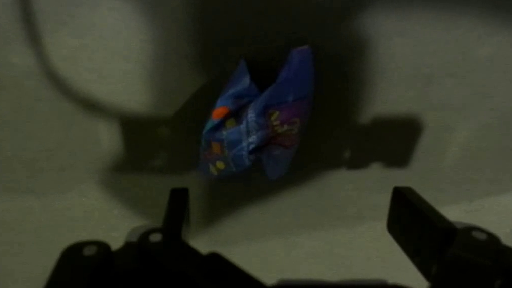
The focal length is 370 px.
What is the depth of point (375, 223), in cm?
24.1
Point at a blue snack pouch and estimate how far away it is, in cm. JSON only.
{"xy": [256, 122], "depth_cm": 16.2}
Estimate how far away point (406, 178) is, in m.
0.217
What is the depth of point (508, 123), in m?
0.193
